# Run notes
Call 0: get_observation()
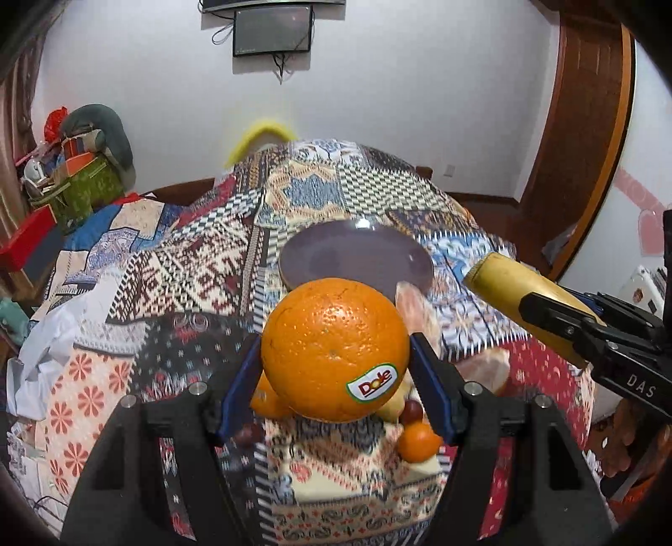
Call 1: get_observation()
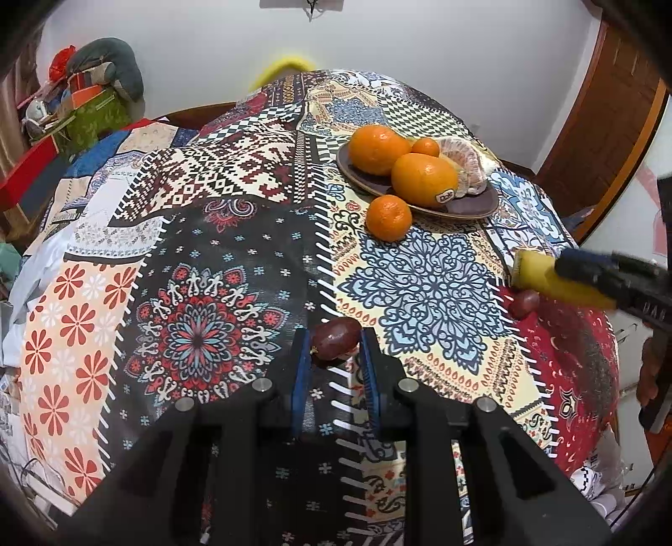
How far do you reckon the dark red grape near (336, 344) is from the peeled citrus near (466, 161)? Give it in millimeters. 265 mm
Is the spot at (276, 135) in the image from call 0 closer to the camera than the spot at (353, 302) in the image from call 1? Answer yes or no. no
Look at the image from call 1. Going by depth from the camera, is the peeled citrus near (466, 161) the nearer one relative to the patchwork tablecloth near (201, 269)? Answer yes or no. no
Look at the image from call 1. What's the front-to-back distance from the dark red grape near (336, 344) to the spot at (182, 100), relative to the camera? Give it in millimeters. 917 mm
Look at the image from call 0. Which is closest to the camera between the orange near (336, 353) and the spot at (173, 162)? the orange near (336, 353)
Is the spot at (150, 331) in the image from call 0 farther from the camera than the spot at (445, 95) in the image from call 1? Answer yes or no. no
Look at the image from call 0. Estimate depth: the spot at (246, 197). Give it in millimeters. 514 mm
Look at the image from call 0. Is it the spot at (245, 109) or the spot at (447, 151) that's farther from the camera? the spot at (447, 151)
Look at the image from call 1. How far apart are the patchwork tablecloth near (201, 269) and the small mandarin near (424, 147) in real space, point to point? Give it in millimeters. 235 mm
